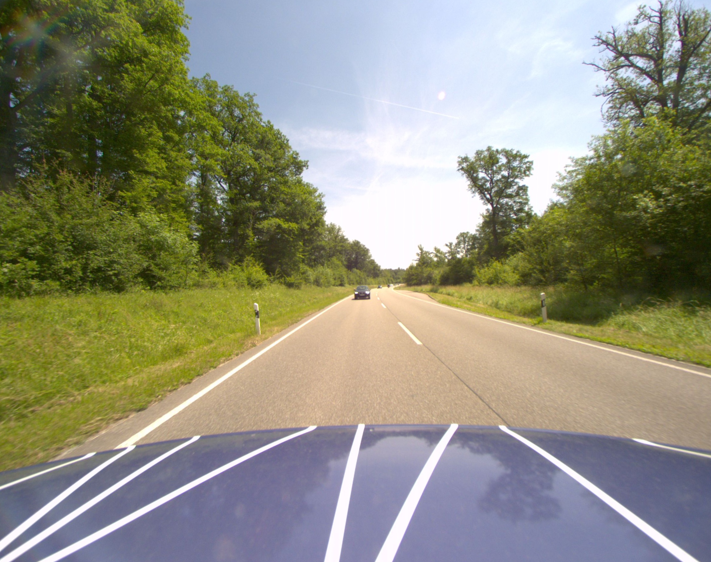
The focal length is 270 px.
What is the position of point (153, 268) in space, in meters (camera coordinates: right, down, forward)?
(-9.88, -0.61, 13.73)

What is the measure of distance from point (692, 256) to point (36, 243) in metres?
24.4

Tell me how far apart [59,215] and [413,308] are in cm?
1695

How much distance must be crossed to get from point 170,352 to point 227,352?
127cm

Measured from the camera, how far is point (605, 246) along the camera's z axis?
12526mm

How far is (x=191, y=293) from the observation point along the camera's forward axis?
15970 mm

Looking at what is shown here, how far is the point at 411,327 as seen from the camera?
406 inches

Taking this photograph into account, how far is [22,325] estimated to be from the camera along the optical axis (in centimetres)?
669

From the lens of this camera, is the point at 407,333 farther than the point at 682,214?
No

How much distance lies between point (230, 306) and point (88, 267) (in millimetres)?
6186

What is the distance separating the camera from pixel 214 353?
7.41 metres

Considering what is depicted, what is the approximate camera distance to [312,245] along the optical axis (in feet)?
252

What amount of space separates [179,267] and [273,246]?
20.9m

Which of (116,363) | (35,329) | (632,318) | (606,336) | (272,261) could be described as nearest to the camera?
(116,363)

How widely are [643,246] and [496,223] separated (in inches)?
1691

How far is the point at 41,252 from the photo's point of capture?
9.33 meters

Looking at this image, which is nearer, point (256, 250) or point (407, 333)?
point (407, 333)

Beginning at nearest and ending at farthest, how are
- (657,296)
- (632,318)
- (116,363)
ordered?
(116,363) → (632,318) → (657,296)

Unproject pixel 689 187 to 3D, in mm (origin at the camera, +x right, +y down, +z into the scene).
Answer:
(12251, -3407, 9854)

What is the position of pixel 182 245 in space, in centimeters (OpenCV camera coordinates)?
(-986, -203, 1602)

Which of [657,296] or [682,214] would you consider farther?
[657,296]

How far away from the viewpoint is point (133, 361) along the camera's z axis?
6149mm

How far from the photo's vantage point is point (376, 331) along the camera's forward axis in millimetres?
9498
